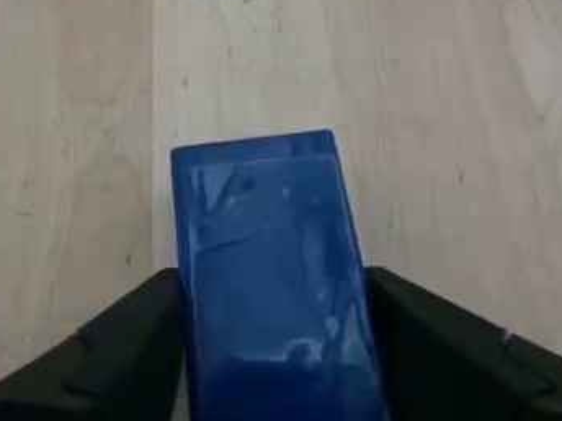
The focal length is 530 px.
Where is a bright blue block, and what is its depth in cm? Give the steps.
Location: (285, 377)
Edge pixels: (183, 312), (363, 291)
Apparent span = √((363 - 183)² + (312 - 291)²) = 181 px
Physical span ≈ 3.1 cm
Depth = focal length × physical span / apparent span = 530 × 3.1 / 181 = 9.1 cm
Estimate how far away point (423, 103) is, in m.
0.124
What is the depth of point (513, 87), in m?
0.125
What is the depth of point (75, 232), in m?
0.114
